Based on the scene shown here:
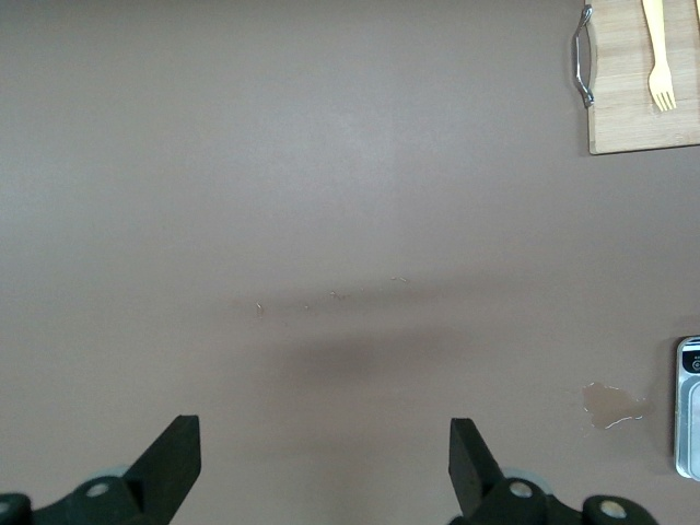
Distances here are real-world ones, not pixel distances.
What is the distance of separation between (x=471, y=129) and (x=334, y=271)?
10.07 inches

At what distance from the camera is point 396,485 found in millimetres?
615

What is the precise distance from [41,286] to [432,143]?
565 mm

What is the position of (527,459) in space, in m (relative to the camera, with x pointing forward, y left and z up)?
(0.606, -0.251, -0.277)

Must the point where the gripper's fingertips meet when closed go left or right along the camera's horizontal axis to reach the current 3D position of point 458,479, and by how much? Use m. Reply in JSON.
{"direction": "right", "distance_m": 0.044}

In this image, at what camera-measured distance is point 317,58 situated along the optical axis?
0.529 meters

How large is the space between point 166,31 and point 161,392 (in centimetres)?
48.2

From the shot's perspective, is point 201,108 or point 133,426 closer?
point 201,108

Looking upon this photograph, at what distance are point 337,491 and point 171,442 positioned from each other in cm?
56.0

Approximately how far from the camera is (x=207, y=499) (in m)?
0.624

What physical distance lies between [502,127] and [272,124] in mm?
294

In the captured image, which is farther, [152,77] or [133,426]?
[133,426]

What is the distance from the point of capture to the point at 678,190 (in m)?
0.546

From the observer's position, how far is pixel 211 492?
622 mm

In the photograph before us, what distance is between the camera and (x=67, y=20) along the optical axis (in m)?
0.528

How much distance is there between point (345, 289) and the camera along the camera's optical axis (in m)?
0.574

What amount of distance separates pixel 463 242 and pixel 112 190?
18.53 inches

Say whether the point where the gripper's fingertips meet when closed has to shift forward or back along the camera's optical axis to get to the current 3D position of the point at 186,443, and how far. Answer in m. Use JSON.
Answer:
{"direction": "back", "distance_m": 0.024}

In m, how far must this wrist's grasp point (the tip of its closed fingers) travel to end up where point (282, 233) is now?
0.422

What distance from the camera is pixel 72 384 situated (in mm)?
601

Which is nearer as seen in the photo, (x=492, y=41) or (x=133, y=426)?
(x=492, y=41)

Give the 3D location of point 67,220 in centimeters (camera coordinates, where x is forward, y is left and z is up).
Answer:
(56.6, 38.5, 6.3)

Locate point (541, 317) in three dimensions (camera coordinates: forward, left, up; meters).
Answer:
(0.575, -0.257, -0.069)

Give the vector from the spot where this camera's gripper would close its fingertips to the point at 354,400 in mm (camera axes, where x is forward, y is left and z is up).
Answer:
(433, -12, -126)

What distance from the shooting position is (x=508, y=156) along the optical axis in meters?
0.544
